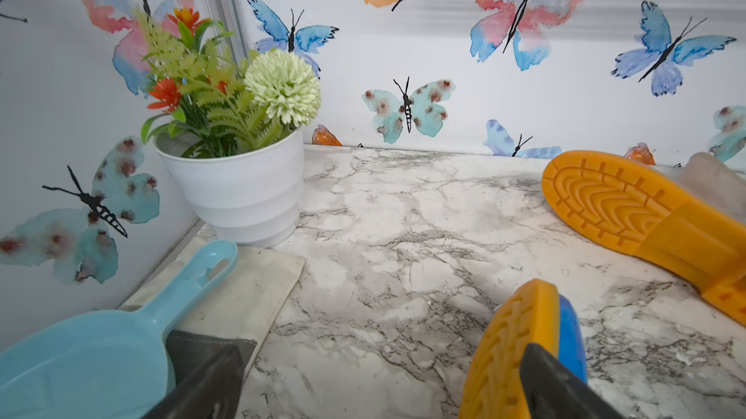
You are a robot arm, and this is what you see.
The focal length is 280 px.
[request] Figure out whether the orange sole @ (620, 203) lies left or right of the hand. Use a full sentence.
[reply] The orange sole @ (620, 203) is positioned to the gripper's right.
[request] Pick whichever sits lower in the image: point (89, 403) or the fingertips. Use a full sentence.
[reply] Point (89, 403) is lower in the image.
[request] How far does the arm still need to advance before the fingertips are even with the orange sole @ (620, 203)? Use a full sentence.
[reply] The axial distance from the jaws to the orange sole @ (620, 203) is 18.3 centimeters.
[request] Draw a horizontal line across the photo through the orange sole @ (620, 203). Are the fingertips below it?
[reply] Yes.
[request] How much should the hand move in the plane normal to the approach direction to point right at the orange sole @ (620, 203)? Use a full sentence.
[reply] In the tool frame, pointing the fingers straight at the orange sole @ (620, 203) calls for a shift of 24.2 centimeters right and 4.5 centimeters down.
